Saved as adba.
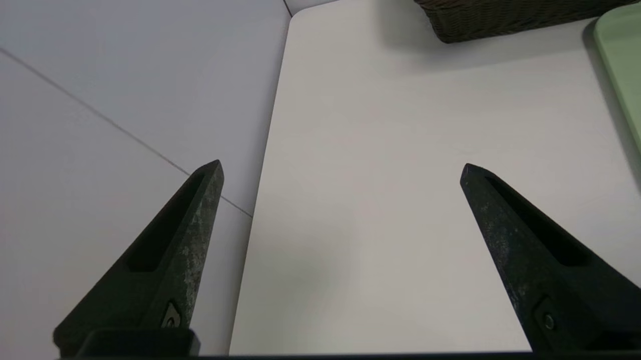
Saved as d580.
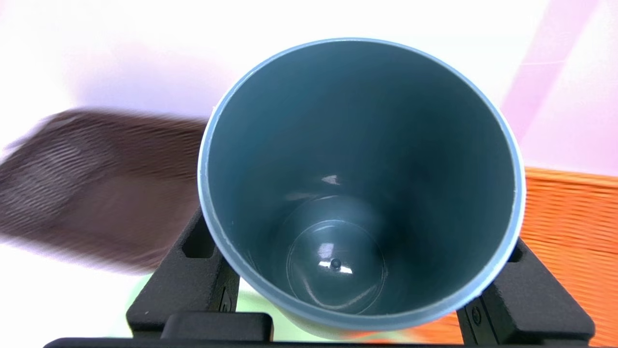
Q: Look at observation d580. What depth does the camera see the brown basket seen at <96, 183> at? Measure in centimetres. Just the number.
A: 48
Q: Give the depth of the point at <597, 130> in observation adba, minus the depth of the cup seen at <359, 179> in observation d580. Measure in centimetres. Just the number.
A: 19
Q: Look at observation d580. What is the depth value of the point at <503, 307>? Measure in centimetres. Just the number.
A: 7
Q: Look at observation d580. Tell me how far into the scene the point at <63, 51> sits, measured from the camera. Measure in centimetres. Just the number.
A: 37
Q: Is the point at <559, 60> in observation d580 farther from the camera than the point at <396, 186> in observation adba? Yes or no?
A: no
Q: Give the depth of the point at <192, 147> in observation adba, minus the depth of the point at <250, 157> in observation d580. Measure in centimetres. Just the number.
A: 25
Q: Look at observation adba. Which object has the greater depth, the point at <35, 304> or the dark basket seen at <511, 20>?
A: dark basket seen at <511, 20>
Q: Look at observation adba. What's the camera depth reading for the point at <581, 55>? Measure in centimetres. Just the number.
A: 38
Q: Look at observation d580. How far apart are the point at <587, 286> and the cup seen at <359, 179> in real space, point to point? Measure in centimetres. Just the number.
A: 34
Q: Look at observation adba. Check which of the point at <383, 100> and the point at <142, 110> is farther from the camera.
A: point at <383, 100>
